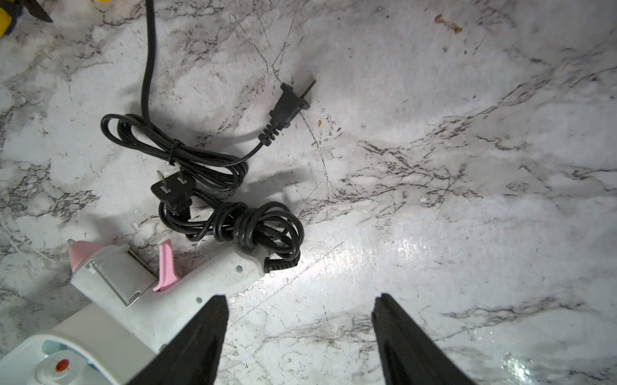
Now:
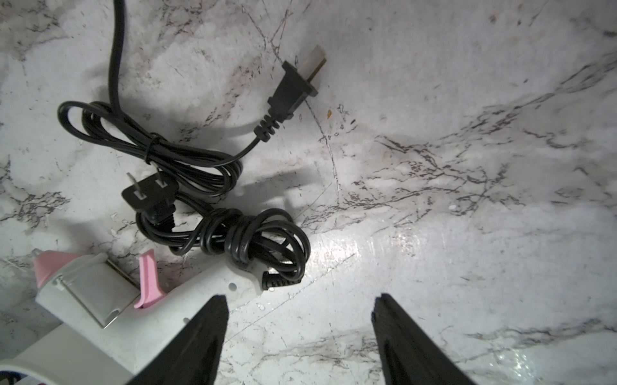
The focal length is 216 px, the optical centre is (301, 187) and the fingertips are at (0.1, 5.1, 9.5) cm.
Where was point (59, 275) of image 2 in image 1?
[91, 260]
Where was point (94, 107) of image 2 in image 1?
[129, 118]
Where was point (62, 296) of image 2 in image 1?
[93, 278]
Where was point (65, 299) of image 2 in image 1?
[95, 281]
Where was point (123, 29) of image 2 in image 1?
[154, 56]
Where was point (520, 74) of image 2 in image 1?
[469, 91]
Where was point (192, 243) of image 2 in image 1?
[205, 231]
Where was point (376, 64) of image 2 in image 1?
[356, 83]
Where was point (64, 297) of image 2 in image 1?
[95, 279]
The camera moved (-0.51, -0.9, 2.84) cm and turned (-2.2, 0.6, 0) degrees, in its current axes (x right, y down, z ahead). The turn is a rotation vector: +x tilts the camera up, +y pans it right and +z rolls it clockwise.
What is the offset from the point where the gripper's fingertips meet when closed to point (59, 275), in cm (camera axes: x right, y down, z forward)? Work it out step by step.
Same point in image 1: (91, 260)
Lens distortion: small
Without the rotation = (91, 260) rotated by (2.2, -0.6, 0) degrees = (89, 252)
Disparity in x = 89 − 59 = 30 px
Pixels from centre = 89 − 301 = -212 px
Depth = (focal length × move right − pixels from centre × move ahead) / disparity = (216 × (-0.51) − (-212) × 2.84) / 30 = (-110.16 − (-602.08)) / 30 = 491.92 / 30 = 16.4 cm
Right of the camera ≈ -18.3 cm
Down from the camera ≈ 6.3 cm
From the fingertips = (right, down, depth) − fingertips = (-18.3, 6.3, 16.4) − (0.1, 5.1, 9.5) = (-18.4, 1.2, 6.9) cm
Would the fingertips close on that exact spot? no
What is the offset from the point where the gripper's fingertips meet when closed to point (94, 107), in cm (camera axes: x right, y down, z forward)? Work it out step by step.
Same point in image 1: (129, 118)
Lens distortion: small
Without the rotation = (129, 118) rotated by (2.2, -0.6, 0) degrees = (123, 108)
Disparity in x = 123 − 94 = 29 px
Pixels from centre = 123 − 301 = -178 px
Depth = (focal length × move right − pixels from centre × move ahead) / disparity = (216 × (-0.51) − (-178) × 2.84) / 29 = (-110.16 − (-505.52)) / 29 = 395.36 / 29 = 13.6 cm
Right of the camera ≈ -13.0 cm
Down from the camera ≈ -4.7 cm
From the fingertips = (right, down, depth) − fingertips = (-13.0, -4.7, 13.6) − (0.1, 5.1, 9.5) = (-13.1, -9.8, 4.1) cm
Would the fingertips close on that exact spot? no
